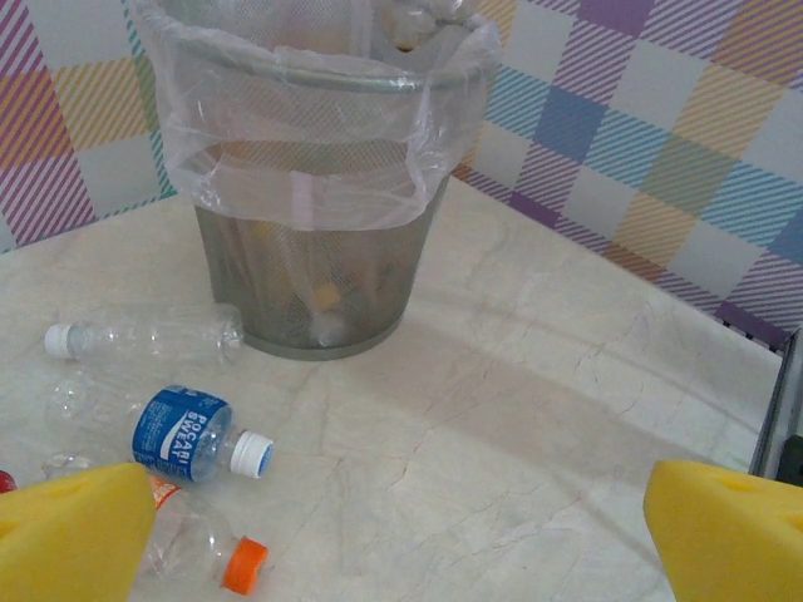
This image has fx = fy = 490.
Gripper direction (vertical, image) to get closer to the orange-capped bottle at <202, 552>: down.
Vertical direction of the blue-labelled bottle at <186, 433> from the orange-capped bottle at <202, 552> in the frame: up
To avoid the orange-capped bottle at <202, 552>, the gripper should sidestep right.
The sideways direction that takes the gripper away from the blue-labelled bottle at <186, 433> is right.
